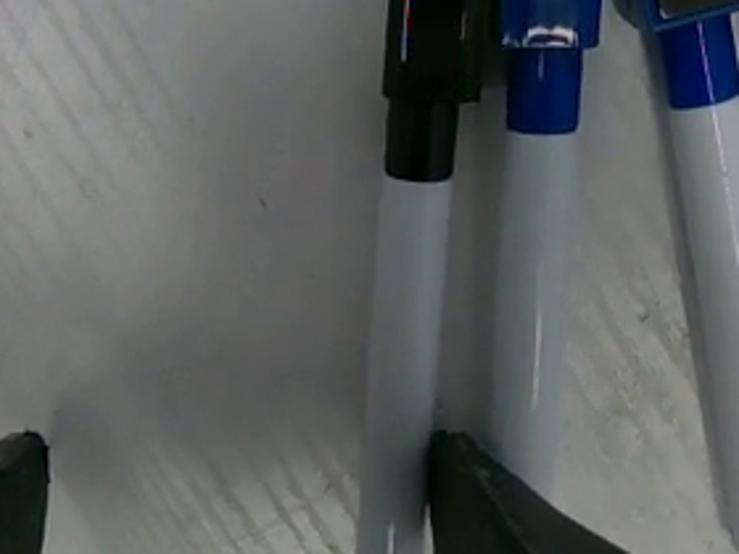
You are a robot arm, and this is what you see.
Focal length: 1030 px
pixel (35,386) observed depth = 151 millimetres.
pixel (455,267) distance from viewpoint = 143 millimetres.
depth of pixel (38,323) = 148 millimetres.
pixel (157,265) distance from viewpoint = 145 millimetres.
